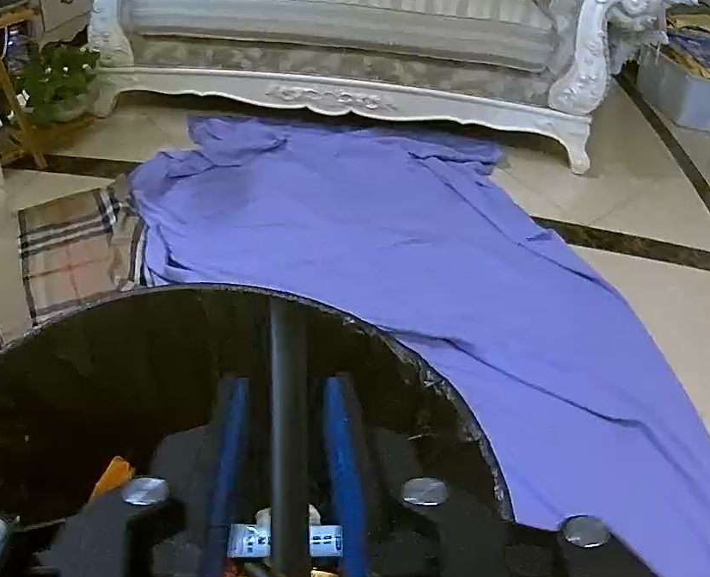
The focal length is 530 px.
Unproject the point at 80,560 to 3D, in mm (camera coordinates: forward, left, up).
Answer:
(59, 36, -38)

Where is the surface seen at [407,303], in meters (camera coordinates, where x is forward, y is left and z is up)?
(1.067, -0.105, -0.029)

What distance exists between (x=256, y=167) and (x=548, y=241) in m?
0.787

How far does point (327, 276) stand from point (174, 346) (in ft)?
2.706

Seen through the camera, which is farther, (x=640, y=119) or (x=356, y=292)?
(x=640, y=119)

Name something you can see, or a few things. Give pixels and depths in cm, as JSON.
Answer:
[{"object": "plaid cloth", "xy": [71, 239], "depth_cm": 113.5}, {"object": "black tube", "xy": [288, 445], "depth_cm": 11.3}, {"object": "black bag-lined trash bin", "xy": [192, 301], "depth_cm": 27.6}]

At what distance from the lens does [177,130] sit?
5.071 ft

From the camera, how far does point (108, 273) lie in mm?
1063

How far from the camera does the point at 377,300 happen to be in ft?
3.507

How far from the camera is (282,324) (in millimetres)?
135

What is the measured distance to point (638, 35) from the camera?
1286 mm

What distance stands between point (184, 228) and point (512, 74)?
99.9cm

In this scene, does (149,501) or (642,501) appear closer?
(149,501)

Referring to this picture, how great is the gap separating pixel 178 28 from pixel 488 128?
39.89 inches

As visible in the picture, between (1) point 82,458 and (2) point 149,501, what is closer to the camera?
(2) point 149,501

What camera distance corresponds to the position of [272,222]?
1.218 meters

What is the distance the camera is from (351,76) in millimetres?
1455

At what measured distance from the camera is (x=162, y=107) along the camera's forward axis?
1.659 meters
